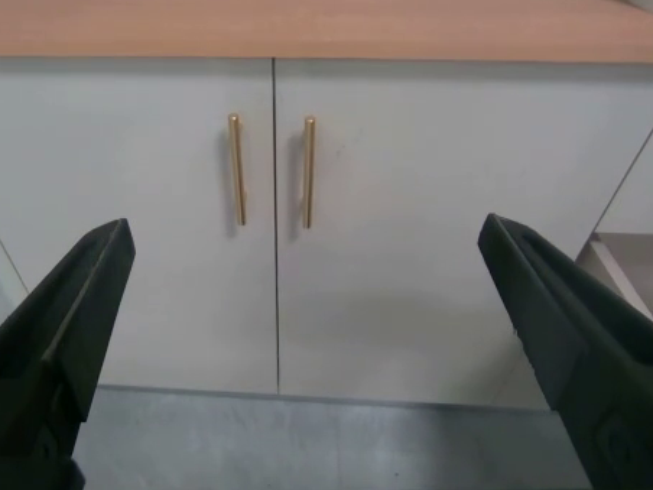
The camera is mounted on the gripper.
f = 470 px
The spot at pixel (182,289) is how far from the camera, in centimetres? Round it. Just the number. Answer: 69
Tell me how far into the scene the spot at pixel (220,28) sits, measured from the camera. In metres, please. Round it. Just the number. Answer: 0.45
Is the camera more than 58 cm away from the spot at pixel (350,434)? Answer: Yes
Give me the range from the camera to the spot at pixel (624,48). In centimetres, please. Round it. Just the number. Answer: 47
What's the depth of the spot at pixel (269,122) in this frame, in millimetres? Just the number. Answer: 506
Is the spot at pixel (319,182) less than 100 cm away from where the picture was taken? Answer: Yes
